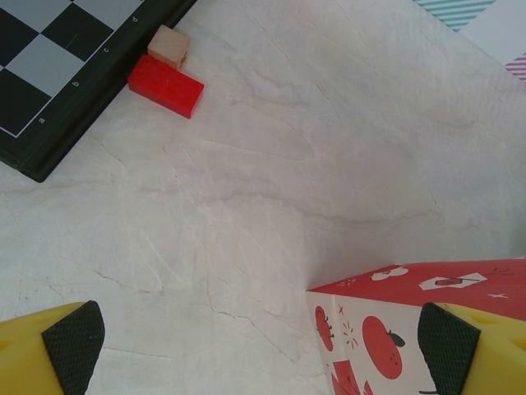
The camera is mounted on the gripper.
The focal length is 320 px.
Query: If I flick the square chessboard at column 57, row 74 sideways toward whichever left-or-right border of the image is closest, does it go right or left?
Result: Left.
Query: To slide the square chessboard at column 57, row 74 to the nearest side edge of the photo, which way should it move, right or left?
Result: Left.
